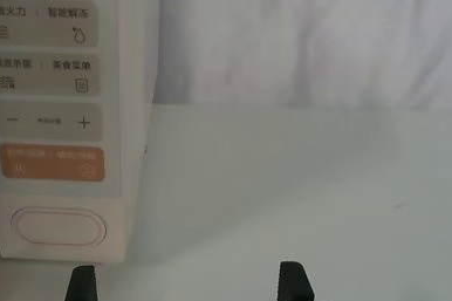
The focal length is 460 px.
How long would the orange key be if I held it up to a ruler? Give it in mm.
The real-world length of the orange key comes to approximately 59 millimetres.
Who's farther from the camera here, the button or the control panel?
Measured from the camera, the farther of the button and the control panel is the button.
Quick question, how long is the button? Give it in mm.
A ruler laid along the button would read about 58 millimetres.
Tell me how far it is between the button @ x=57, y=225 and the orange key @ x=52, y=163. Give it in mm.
The Euclidean distance from the button to the orange key measures 45 millimetres.
